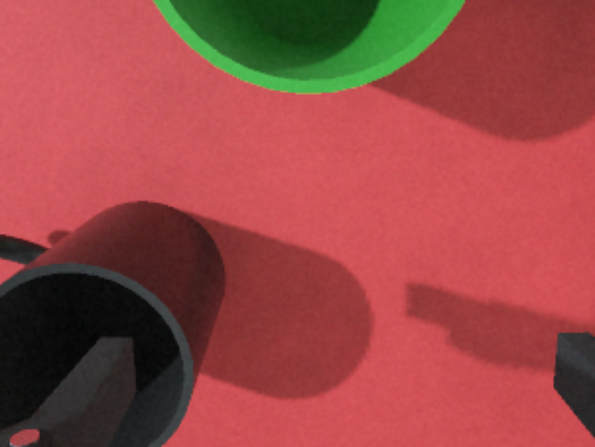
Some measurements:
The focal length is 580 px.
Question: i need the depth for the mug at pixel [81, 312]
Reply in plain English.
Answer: Approximately 26.2 cm.

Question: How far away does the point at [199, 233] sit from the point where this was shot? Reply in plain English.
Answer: The depth is 24.7 cm.

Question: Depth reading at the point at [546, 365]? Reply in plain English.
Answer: Close to 27.4 cm.

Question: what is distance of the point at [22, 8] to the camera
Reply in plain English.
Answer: I'd estimate 23.2 cm.

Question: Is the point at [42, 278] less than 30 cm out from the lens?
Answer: Yes

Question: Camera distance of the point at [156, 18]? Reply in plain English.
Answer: I'd say 23.3 cm.

